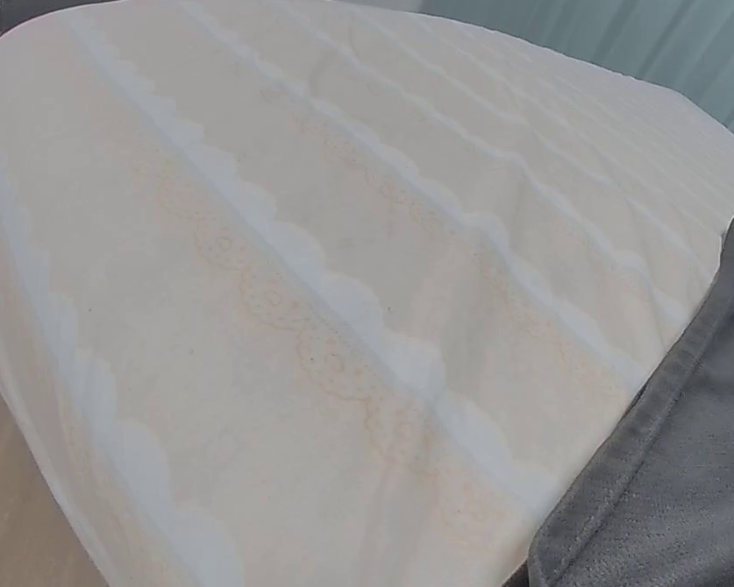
The camera depth at the spot at pixel 192,549 is 98 millimeters.
Between the spot at pixel 706,526 and the spot at pixel 650,150, the one more in the foreground is the spot at pixel 706,526.
From the look of it, the spot at pixel 685,40 is 1261 millimeters from the camera.
Relative to the camera, the spot at pixel 499,482 sits at a depth of 113 millimeters.
The spot at pixel 619,559 has a depth from the camera of 94 millimeters.
From the viewpoint of this photo, the spot at pixel 146,201 is 168 millimeters away.
